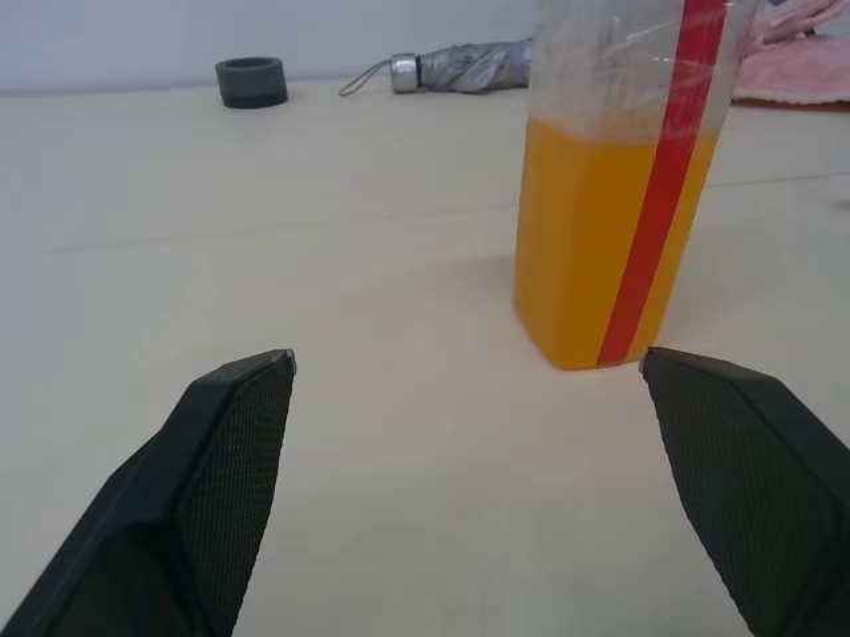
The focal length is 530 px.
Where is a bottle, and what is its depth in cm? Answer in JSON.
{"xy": [632, 76], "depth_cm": 13.7}
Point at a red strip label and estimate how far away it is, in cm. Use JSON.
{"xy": [647, 255], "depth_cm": 16.2}
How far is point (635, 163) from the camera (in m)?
0.148
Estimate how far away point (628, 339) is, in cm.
17.9
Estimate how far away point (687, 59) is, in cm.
13.4
